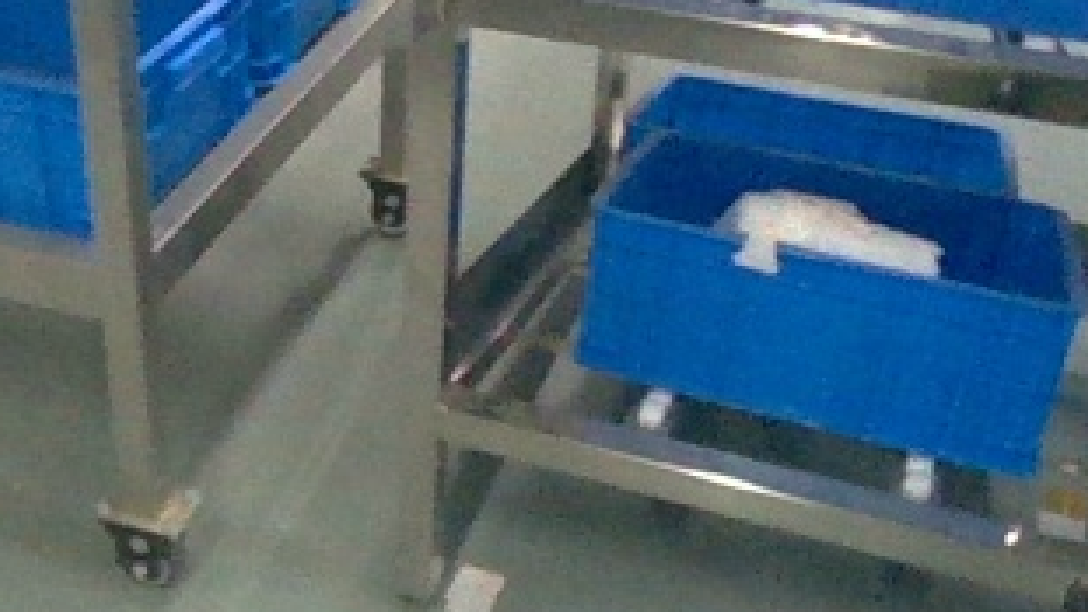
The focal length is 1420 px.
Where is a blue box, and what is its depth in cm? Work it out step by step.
Position in the image: (907, 365)
Edges: (591, 247), (1067, 349)
Apparent size = √((1067 - 591)² + (349 - 247)²) = 487 px
True size ≈ 40.9 cm
Depth = focal length · true size / apparent size = 1420 · 40.9 / 487 = 119.3 cm
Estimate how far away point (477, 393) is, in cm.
132.1
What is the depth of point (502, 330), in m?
1.475
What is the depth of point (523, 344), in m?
1.486
